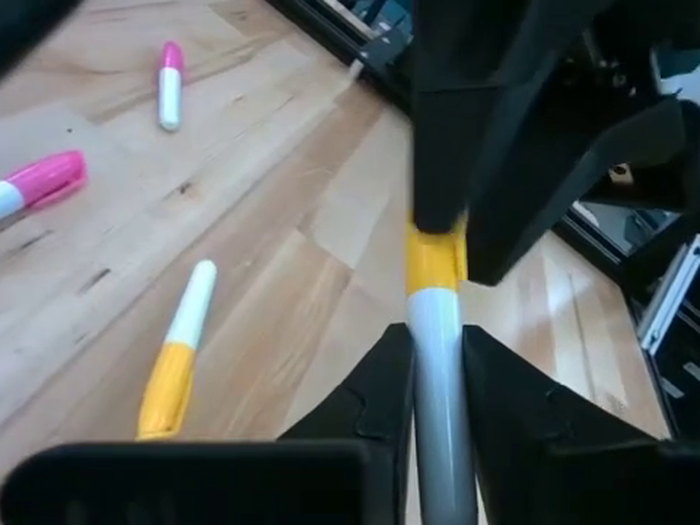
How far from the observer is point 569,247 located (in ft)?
1.802

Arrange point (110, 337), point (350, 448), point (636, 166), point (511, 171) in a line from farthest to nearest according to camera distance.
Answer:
point (110, 337), point (636, 166), point (511, 171), point (350, 448)

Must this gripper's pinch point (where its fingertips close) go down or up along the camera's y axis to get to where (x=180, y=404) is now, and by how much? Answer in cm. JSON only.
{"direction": "down", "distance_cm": 3.2}

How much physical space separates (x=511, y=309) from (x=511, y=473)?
31.9 centimetres

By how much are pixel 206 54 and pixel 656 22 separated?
31.5cm

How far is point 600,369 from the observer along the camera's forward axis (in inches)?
15.35

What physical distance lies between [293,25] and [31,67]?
309mm

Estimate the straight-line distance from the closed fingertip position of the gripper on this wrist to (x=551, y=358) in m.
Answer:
0.290

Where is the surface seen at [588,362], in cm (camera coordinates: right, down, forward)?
(20.5, 8.6, 38.6)

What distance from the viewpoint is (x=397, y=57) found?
0.525 m

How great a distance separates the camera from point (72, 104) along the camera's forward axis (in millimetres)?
254

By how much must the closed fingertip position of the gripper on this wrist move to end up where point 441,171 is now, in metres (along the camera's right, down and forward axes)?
(0.003, -0.044, 0.014)

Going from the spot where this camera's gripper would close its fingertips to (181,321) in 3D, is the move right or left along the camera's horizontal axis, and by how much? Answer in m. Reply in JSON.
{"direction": "left", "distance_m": 0.087}

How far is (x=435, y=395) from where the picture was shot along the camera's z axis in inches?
3.53

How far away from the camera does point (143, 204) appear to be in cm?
23.5

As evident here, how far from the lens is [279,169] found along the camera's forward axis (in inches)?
12.50

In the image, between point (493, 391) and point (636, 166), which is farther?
point (636, 166)

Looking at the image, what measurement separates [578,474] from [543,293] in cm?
40.6

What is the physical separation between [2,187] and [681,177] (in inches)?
9.88

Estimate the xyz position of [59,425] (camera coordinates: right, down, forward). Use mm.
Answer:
(-92, 52, 158)

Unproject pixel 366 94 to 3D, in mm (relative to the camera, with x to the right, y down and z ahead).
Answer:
(19, -176, 497)

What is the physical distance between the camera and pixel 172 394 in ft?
0.568

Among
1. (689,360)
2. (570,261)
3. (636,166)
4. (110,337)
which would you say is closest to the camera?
(636,166)

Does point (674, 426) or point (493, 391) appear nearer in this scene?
point (493, 391)

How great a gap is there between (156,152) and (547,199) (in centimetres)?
21.0

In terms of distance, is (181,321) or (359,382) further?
(181,321)

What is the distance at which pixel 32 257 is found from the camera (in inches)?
7.46
